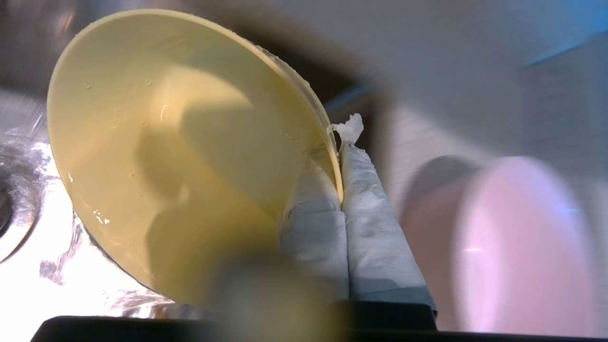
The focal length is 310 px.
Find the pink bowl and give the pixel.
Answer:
(517, 242)

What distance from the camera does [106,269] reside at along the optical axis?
284mm

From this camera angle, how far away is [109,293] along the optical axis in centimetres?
27.8

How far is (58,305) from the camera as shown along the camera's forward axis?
25.7cm

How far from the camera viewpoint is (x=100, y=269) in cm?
28.1

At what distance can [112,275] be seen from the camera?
28.4 cm
